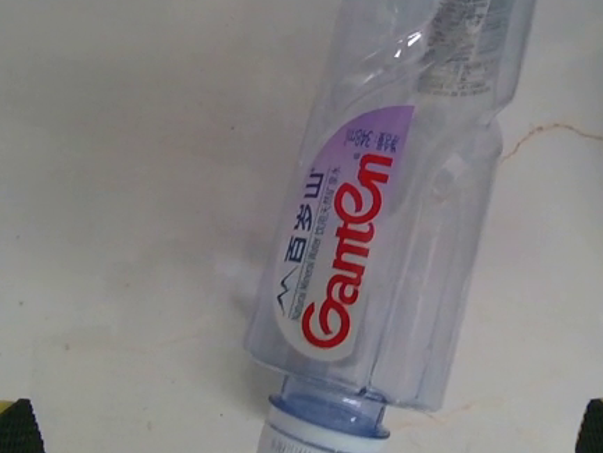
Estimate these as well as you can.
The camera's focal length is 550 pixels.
> Need depth of the point at (99,325) from the camera. (in meters)
The point at (99,325) sits 0.161 meters from the camera.
> Estimate the distance between the camera and the point at (139,154). (in meters)
Looking through the camera, the point at (139,154) is about 0.168 meters away.
> What depth would a depth sensor at the camera report for the point at (222,137) in meters?
Seen from the camera, the point at (222,137) lies at a depth of 0.175 meters.
> Is it more than 0.2 meters from the camera to the point at (382,436)?
no
> Could you estimate how far the point at (520,216) is from the camera in meters?
The estimated depth of the point at (520,216) from the camera is 0.198 meters.
> Say the depth of the point at (518,406). (in meters)
The depth of the point at (518,406) is 0.191 meters.
> depth of the point at (443,183)
(in meters)
As far as I can tell, the point at (443,183) is 0.141 meters from the camera.
